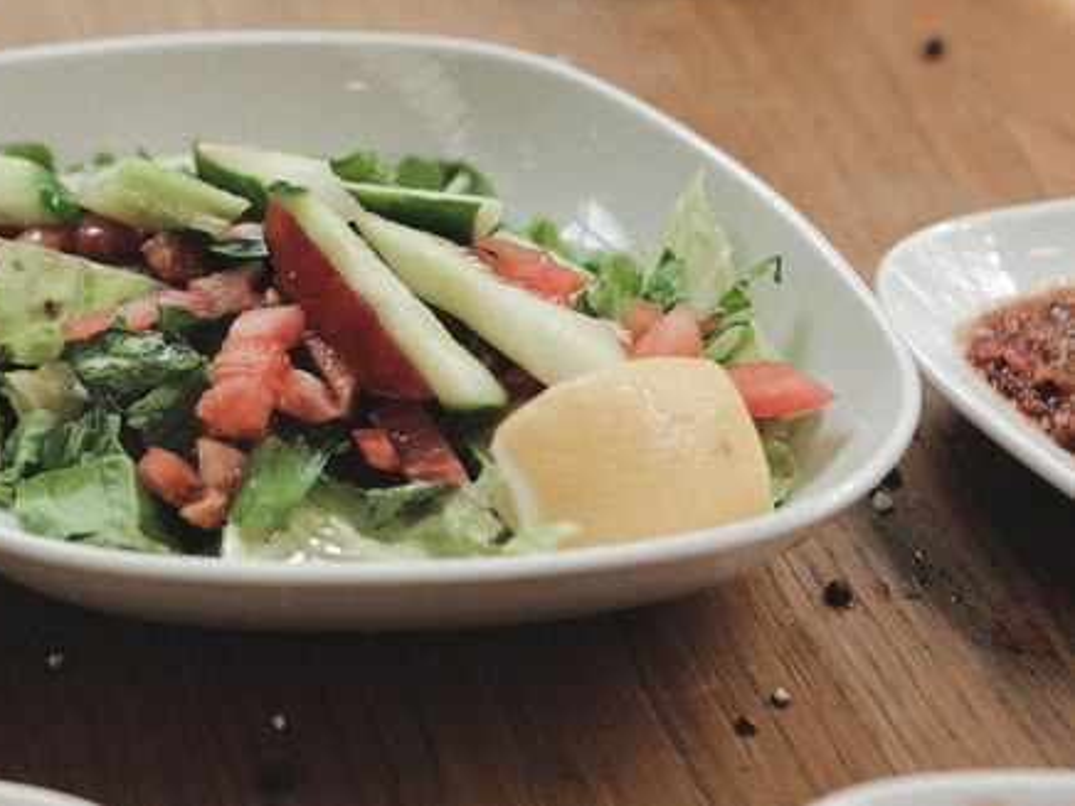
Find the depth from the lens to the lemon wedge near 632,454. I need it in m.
0.51 m

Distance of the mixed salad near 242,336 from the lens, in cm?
54 cm

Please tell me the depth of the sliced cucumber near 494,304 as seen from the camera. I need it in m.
0.55 m

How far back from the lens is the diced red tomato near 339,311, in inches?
21 in

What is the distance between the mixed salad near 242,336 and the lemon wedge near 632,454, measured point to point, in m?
0.09 m

